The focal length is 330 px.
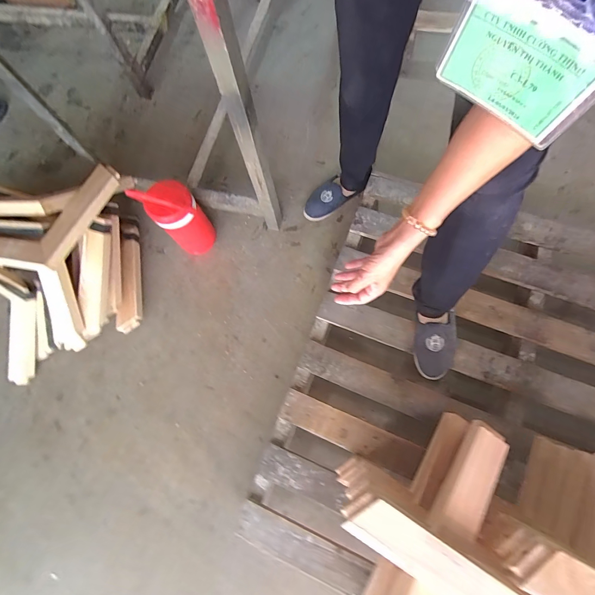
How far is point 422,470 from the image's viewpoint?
0.651m

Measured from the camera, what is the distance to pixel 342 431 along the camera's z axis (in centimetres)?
74.0

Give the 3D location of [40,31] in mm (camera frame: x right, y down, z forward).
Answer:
(-1058, -1096, 1339)

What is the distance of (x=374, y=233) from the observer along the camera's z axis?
875 mm

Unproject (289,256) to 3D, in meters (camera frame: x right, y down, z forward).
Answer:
(-0.024, -0.125, 1.002)

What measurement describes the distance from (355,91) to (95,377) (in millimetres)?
965

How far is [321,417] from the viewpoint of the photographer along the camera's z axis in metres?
0.754

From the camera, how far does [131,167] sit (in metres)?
1.095

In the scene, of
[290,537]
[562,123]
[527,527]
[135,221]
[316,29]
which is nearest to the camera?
[562,123]

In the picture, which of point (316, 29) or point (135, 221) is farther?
point (316, 29)

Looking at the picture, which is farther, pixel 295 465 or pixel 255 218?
pixel 255 218

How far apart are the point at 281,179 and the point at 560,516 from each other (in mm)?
1058

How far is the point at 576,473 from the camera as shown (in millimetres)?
574

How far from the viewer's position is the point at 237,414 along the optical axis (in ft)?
2.897

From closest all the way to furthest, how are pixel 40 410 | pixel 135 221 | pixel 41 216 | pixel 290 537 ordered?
pixel 290 537 → pixel 41 216 → pixel 40 410 → pixel 135 221

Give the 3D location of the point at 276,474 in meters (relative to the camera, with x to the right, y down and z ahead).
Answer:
(-0.047, 0.400, 0.734)

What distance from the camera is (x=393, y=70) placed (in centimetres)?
60.5

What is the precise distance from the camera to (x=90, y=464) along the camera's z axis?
33.42 inches

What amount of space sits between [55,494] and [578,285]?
1.393 metres

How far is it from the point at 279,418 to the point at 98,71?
138.9cm

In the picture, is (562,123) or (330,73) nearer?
(562,123)

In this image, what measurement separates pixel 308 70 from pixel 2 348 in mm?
1339

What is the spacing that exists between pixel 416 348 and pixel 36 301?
97.2cm
